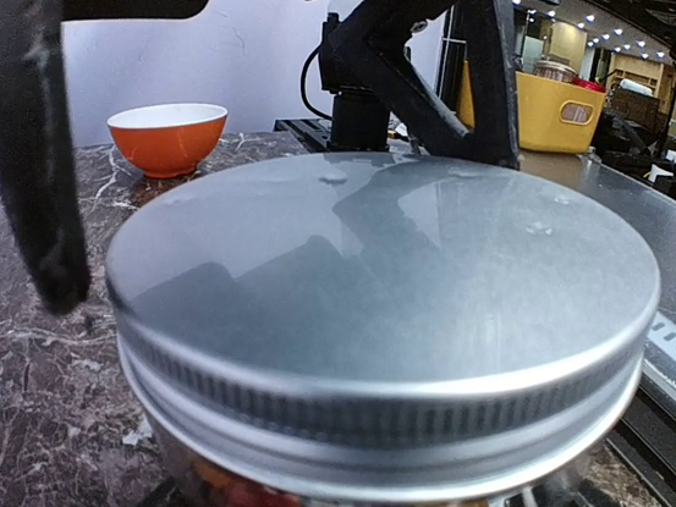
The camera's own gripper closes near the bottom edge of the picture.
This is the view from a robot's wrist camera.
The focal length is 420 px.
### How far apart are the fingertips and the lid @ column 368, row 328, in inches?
About 2.8 inches.

